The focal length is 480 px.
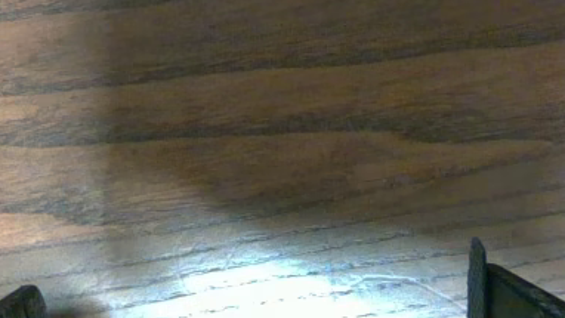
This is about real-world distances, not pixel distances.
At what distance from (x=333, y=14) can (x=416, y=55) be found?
0.068ft

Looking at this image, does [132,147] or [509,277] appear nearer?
[509,277]

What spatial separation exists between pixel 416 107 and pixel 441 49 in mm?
14

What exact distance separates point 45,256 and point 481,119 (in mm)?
111

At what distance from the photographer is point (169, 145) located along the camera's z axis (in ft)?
0.374

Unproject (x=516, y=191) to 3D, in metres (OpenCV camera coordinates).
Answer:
(0.053, 0.007, 0.112)

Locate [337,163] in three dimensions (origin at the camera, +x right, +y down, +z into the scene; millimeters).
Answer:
(13, 1, 113)

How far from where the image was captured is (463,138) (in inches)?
4.38

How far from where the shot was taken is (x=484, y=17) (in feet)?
0.351

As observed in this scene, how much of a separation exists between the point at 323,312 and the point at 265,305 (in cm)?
1.4

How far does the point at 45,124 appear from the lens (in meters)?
0.114

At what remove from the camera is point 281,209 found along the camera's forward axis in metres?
0.115

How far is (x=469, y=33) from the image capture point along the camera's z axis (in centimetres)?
10.8

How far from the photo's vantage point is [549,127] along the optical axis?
0.361 feet

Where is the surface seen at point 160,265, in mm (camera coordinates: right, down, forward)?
(-31, 27, 119)

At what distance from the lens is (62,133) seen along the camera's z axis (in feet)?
0.376

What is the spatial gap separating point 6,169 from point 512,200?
0.401 ft

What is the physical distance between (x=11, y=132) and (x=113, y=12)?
4.0cm

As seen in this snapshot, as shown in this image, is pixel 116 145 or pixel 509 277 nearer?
pixel 509 277

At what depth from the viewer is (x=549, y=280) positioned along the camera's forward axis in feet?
0.379
